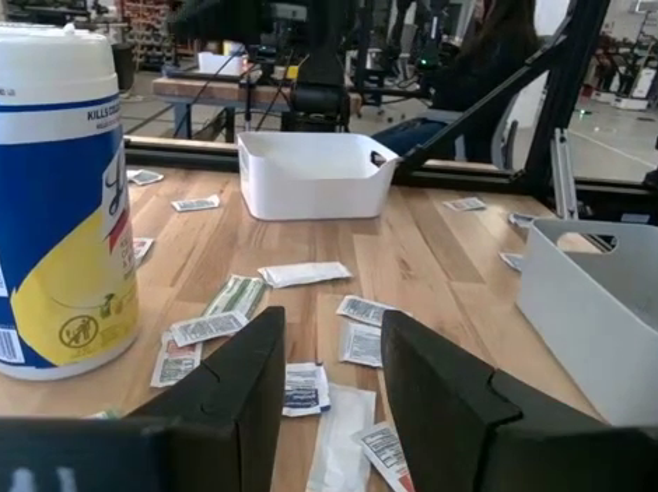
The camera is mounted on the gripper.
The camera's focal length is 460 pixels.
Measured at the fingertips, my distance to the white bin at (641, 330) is 253 mm.
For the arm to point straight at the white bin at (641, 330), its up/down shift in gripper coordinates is 79 mm down.
